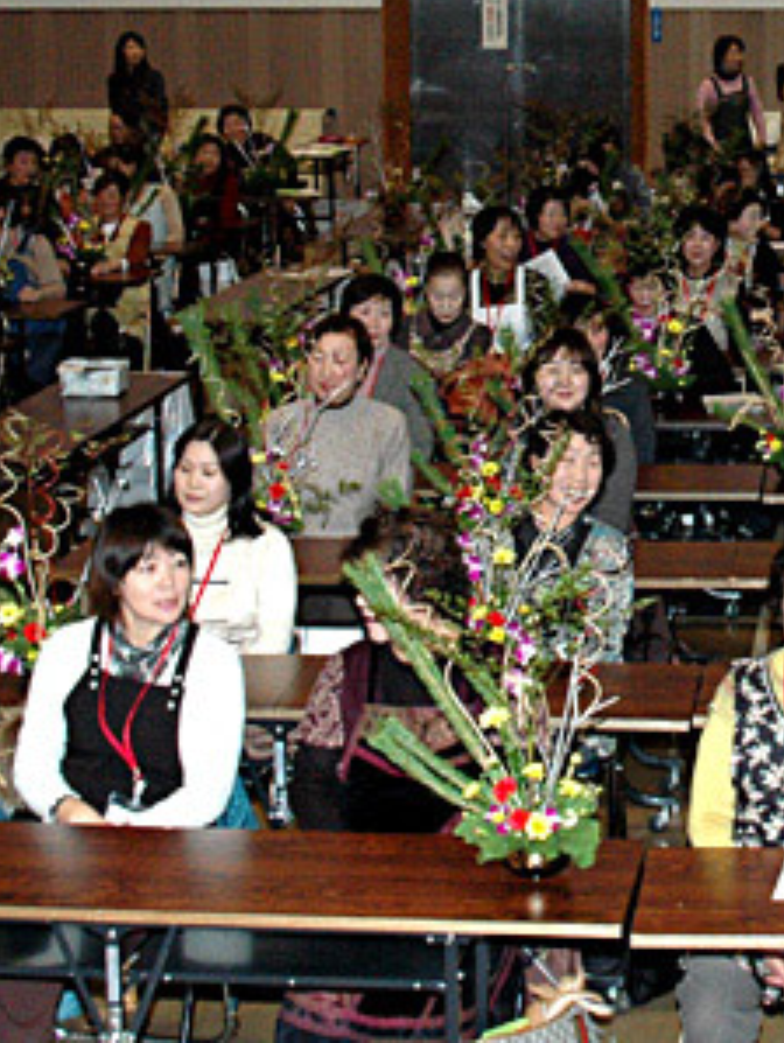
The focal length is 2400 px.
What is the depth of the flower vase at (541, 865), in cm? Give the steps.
Edge pixels: (502, 862), (571, 866)
Real size ~ 12.0 cm
Size in pixels = sqrt((571 - 502)**2 + (866 - 862)**2) = 69 px
Depth = focal length * real size / size in pixels = 2400 * 12.0 / 69 = 417.4 cm
